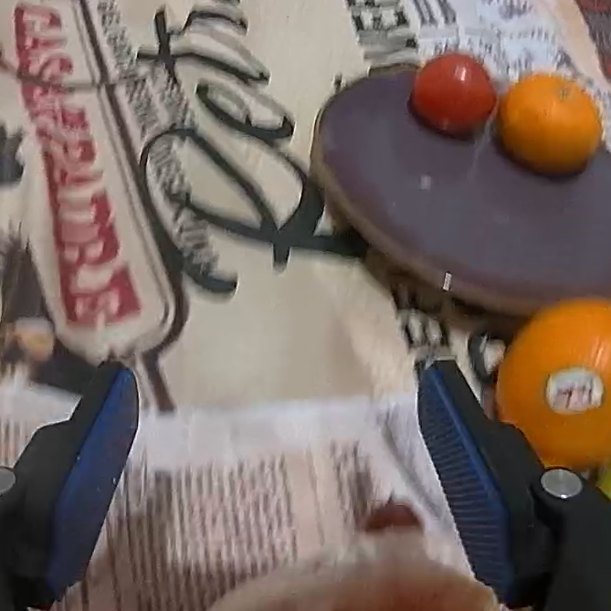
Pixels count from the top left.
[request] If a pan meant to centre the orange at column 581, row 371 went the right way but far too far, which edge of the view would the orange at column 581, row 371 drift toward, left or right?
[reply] left
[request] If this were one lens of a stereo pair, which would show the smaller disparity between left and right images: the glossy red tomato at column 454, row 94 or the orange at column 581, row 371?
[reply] the glossy red tomato
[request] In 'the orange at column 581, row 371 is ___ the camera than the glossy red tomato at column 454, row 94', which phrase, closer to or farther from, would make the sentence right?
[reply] closer to
